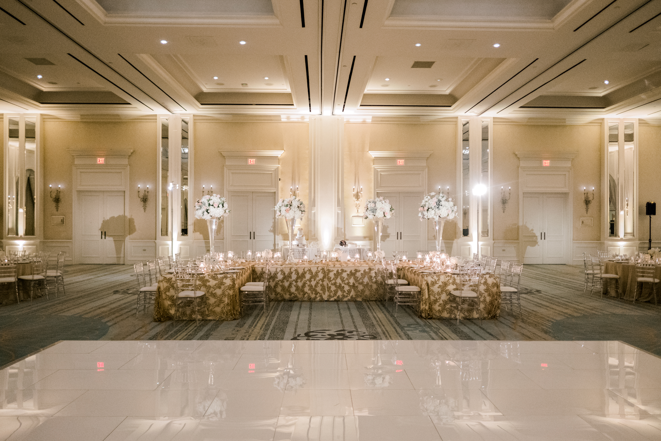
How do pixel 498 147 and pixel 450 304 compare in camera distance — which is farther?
pixel 498 147

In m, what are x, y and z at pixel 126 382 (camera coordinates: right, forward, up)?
(-1.81, 3.85, -1.44)

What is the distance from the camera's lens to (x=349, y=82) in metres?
10.7

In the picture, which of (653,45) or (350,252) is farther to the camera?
(350,252)

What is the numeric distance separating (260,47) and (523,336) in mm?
6842

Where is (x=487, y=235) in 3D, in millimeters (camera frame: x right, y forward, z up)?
(5133, 14117, -501)

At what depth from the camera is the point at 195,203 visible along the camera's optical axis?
36.9 feet

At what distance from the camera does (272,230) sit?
563 inches

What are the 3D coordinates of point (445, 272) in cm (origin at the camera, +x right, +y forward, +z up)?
(181, 683, -83)

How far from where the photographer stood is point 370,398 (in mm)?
3467

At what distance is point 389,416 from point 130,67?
370 inches

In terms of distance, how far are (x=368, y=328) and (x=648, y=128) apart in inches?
548

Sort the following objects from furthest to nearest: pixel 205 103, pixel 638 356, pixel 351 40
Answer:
pixel 205 103 > pixel 351 40 > pixel 638 356

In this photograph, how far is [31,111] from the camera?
1362cm

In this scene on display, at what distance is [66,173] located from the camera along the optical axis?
14.3m

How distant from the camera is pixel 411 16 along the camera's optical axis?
24.0 ft

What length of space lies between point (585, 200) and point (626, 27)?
8.56m

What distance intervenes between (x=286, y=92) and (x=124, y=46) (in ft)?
18.5

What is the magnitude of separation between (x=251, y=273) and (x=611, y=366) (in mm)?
5914

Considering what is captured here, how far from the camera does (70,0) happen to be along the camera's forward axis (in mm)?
6398

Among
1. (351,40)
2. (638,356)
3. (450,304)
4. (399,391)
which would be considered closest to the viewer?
(399,391)

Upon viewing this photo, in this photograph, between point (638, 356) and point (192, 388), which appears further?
point (638, 356)

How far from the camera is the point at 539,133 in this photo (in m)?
14.5
